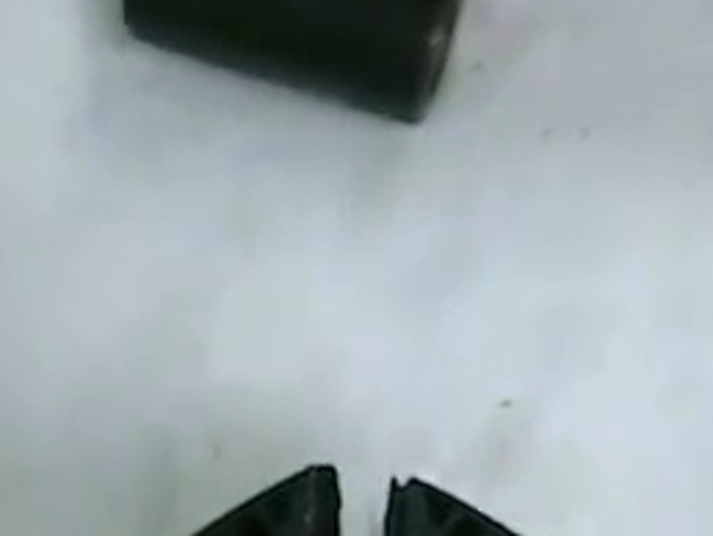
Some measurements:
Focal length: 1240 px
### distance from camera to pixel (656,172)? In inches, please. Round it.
Somewhere near 6 inches.

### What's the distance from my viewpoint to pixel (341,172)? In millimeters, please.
I'd say 153 millimeters.

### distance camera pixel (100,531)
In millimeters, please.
Estimated at 147 millimeters.

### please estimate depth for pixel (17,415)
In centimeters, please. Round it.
It's 15 centimeters away.

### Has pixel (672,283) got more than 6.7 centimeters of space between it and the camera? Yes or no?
Yes.

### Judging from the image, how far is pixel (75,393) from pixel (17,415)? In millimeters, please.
Somewhere around 7 millimeters.

